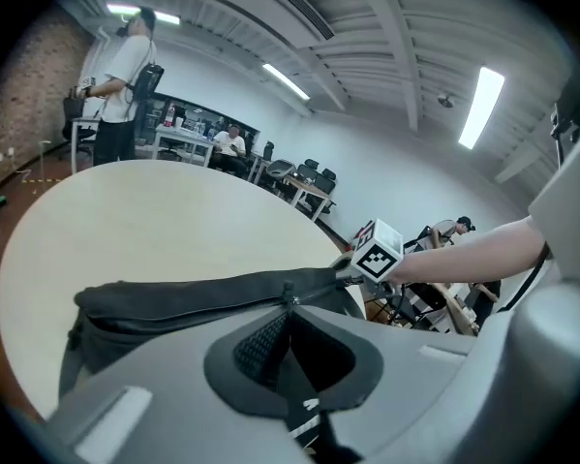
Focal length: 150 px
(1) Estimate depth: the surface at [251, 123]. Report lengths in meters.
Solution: 3.50 m
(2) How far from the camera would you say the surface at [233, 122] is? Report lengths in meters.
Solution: 3.24 m
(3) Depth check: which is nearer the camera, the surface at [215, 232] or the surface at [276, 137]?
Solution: the surface at [215, 232]
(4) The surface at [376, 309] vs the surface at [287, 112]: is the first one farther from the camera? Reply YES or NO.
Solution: NO
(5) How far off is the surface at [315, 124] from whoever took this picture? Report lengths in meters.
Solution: 3.44 m
